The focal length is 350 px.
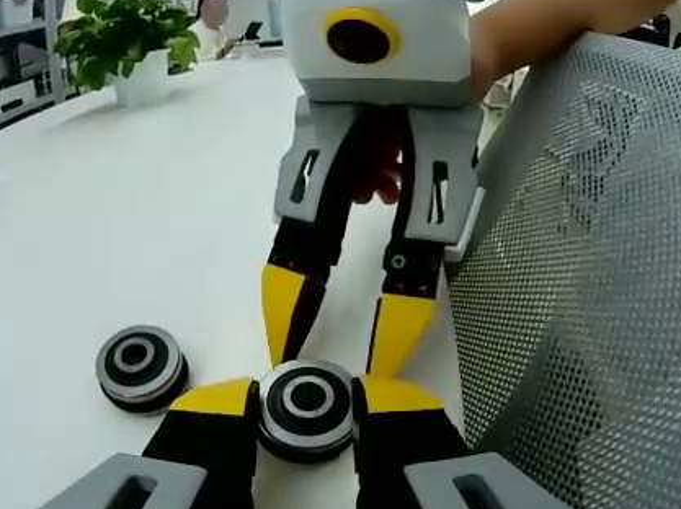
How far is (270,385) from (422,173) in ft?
0.34

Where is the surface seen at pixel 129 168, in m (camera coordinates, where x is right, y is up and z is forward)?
(-0.246, 0.096, 0.341)

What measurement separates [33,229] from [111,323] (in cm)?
18.0

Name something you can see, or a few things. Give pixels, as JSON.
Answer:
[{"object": "chair", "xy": [654, 283]}]

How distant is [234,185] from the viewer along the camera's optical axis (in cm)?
31.1

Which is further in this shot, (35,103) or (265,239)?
(35,103)

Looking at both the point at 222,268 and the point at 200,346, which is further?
the point at 222,268

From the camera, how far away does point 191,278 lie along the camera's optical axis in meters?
0.20

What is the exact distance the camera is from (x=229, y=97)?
0.68m

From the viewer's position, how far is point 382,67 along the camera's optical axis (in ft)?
0.38

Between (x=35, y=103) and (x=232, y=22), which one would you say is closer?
(x=35, y=103)

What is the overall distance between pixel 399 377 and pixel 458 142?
109 millimetres

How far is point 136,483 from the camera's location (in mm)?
49

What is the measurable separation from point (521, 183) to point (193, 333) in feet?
0.73

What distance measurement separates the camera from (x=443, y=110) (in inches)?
5.41

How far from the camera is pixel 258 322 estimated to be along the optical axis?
0.586ft

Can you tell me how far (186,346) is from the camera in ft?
0.52

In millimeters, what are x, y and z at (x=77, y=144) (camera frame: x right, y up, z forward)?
(-437, 174, 432)
